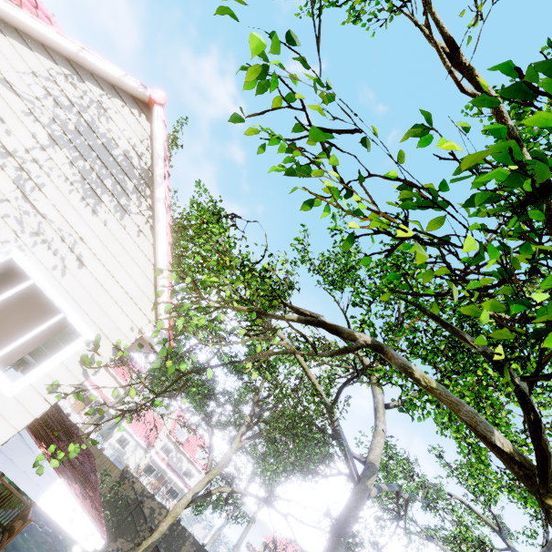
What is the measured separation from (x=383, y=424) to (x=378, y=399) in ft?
4.04

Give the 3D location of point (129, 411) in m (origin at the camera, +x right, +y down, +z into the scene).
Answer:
(-2.56, 2.37, 5.01)

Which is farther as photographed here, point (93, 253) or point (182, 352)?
point (182, 352)

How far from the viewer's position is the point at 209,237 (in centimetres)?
931

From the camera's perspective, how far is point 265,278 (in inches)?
359

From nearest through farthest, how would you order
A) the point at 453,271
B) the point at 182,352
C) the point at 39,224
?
the point at 453,271 < the point at 39,224 < the point at 182,352

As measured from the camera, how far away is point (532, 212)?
256cm

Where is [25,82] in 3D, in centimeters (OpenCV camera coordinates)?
(-468, -361, 543)

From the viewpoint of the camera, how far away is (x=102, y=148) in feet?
19.5

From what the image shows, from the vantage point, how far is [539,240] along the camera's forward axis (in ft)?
8.38

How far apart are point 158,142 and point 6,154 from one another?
2641 mm

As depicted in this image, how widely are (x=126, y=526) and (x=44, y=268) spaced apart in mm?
17412

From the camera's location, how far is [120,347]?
5395 mm

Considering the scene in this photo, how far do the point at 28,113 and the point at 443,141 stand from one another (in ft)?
22.7

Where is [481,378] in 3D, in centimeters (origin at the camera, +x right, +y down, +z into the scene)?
(521, 261, 746)

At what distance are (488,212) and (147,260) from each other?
18.6 ft

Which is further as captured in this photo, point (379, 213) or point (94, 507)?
point (94, 507)

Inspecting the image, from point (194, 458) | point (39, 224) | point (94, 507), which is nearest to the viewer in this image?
point (39, 224)

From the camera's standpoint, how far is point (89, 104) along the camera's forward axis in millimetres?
5985

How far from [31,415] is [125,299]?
7.48 ft

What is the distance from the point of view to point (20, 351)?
6837 mm

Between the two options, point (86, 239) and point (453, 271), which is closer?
point (453, 271)

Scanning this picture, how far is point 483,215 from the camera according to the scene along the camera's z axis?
245 cm
